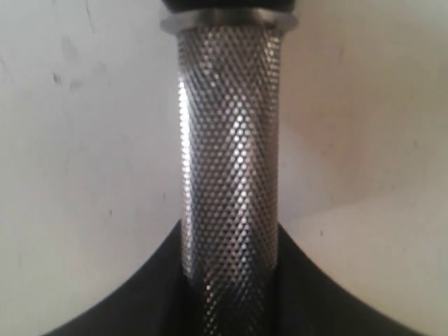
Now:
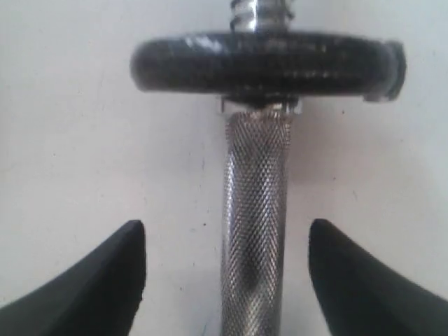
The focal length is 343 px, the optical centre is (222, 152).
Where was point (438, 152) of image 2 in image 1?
out of view
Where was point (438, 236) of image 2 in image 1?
out of view
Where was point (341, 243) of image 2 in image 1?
on the gripper
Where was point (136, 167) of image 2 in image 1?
out of view
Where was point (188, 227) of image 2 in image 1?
out of view
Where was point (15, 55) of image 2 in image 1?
out of view
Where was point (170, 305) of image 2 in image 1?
out of view
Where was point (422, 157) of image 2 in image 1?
[438, 279]
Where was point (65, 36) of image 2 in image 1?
out of view
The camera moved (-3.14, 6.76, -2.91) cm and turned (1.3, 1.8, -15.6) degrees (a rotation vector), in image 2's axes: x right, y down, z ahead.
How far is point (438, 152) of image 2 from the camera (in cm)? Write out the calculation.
Same point in image 1: out of view, so can't triangulate
Depth ≈ 15.9 cm
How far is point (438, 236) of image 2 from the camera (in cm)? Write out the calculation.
Same point in image 1: out of view, so can't triangulate
Depth ≈ 16.4 cm
